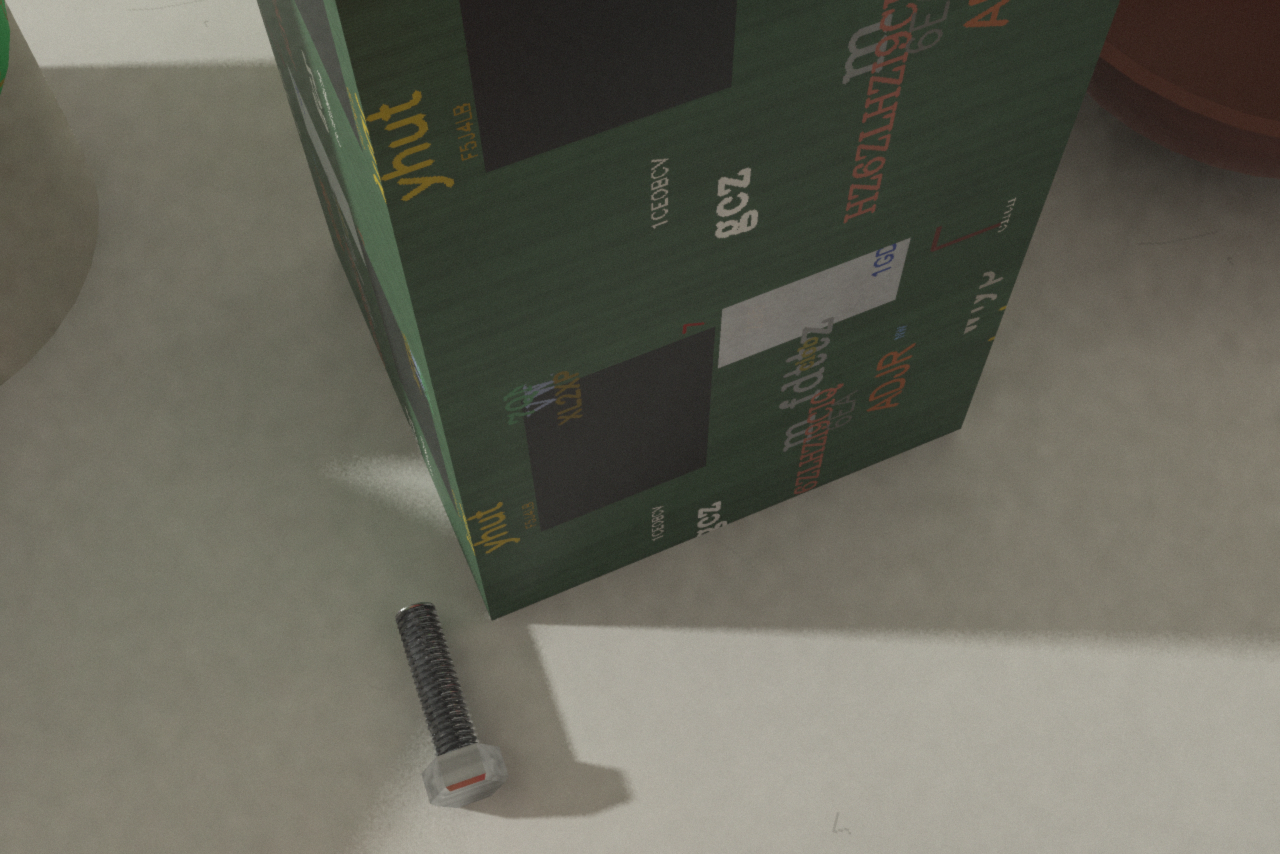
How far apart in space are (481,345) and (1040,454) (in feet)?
0.35

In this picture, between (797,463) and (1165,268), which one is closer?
(797,463)

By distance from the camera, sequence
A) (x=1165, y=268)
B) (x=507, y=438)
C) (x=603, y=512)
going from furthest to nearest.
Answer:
(x=1165, y=268) > (x=603, y=512) > (x=507, y=438)

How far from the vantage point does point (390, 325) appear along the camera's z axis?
186mm

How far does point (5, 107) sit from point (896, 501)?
139mm

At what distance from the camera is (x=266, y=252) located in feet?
0.81

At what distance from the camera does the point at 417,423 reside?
20.9cm

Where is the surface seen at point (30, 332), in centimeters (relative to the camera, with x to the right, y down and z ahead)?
(-9.4, -1.5, 23.5)

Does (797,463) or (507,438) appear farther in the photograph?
(797,463)

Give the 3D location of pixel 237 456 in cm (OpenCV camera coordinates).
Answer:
(-6.1, 0.4, 23.0)

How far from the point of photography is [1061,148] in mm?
172

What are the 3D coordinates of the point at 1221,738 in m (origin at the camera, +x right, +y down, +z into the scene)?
(0.079, 0.042, 0.208)

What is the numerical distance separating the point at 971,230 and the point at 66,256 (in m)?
0.14

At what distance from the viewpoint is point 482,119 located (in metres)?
0.13

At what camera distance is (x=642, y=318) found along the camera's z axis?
0.540 feet

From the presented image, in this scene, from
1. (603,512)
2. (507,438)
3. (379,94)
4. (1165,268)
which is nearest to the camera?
(379,94)

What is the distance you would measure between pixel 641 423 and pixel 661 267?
0.03m

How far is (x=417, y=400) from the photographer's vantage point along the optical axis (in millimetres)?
190

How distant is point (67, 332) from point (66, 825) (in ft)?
0.26

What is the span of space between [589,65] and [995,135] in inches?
2.20

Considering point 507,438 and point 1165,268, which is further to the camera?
point 1165,268

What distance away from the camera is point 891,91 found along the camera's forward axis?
0.15 meters

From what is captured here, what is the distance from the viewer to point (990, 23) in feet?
0.48
